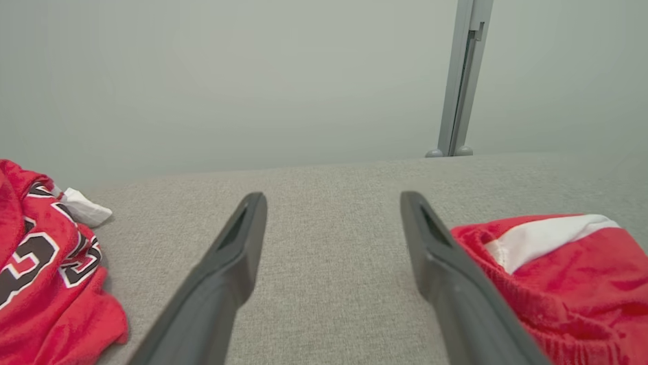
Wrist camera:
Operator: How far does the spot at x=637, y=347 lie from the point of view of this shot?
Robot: 16.0 cm
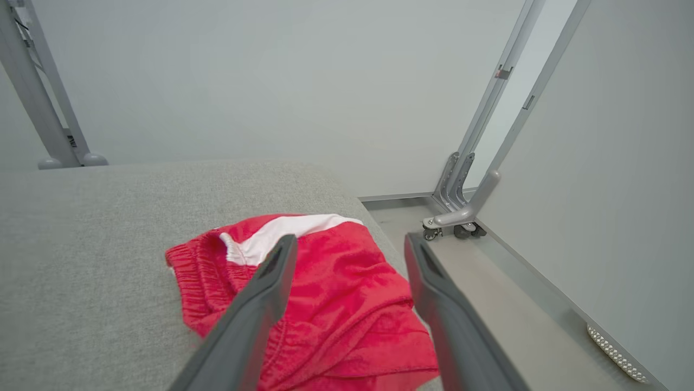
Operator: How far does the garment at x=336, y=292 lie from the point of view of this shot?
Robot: 17.8 cm
